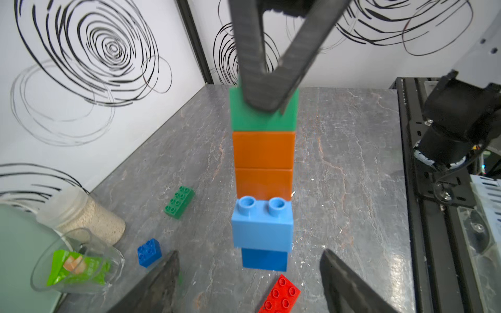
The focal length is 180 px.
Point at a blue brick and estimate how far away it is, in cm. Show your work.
Location: (261, 220)
Endpoints: (231, 221), (293, 225)
Apparent size = √((293 - 231)² + (225 - 221)²) = 62 px
Physical size ≈ 3.1 cm
Distance from the camera = focal length × physical size / apparent size = 180 × 3.1 / 62 = 9.0 cm
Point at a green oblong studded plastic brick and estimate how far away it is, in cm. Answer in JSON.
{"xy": [180, 201], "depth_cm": 37.9}
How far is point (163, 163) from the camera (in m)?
0.50
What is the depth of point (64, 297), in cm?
31.1
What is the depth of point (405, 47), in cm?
48.4
